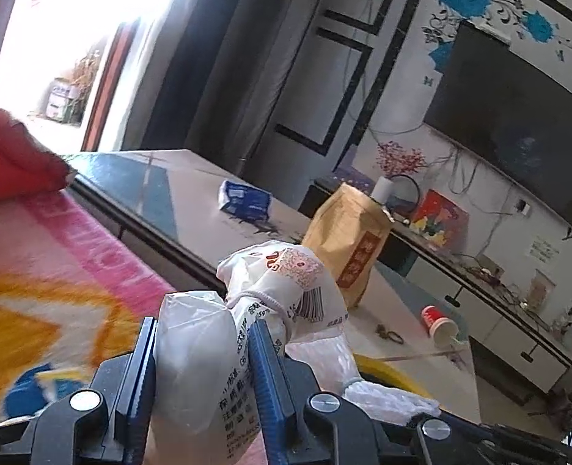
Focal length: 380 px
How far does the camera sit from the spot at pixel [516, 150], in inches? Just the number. 76.9
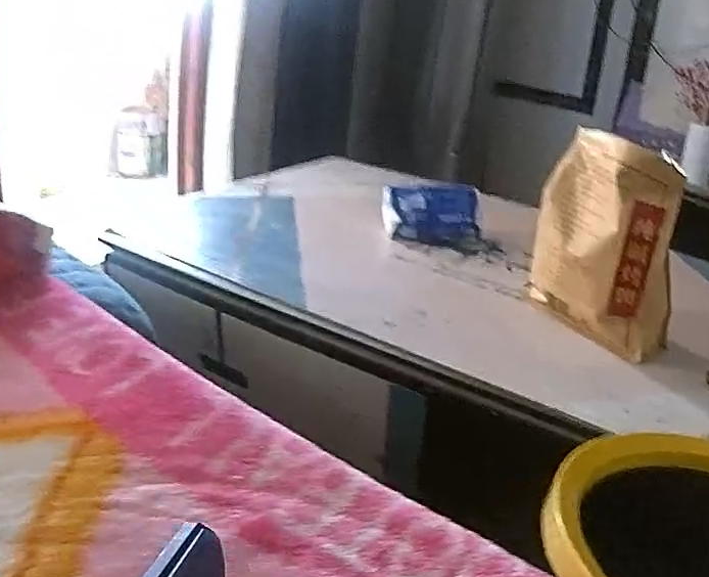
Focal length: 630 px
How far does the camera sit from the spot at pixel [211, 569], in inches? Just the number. 4.0
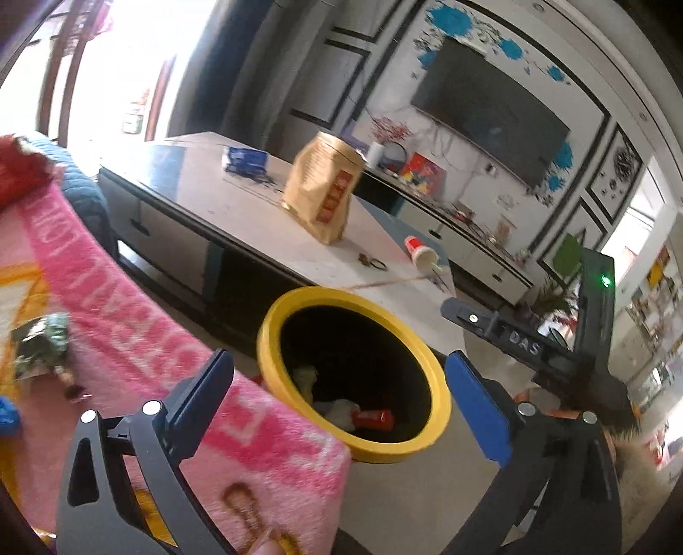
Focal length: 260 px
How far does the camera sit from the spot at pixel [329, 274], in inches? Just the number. 23.2
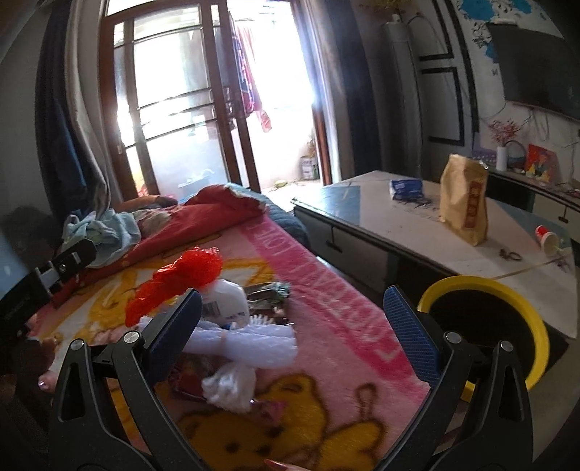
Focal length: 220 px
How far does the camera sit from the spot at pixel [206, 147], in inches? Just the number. 60.3
